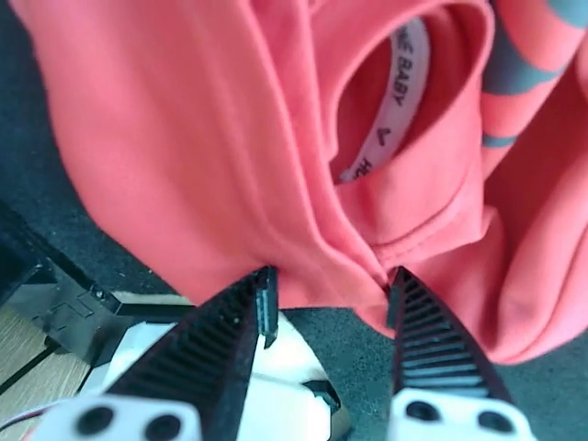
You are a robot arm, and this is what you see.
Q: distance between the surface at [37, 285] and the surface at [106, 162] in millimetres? roughly 67 millimeters
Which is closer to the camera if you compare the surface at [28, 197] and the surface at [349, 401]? the surface at [28, 197]
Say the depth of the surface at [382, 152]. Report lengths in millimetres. roughly 118 millimeters
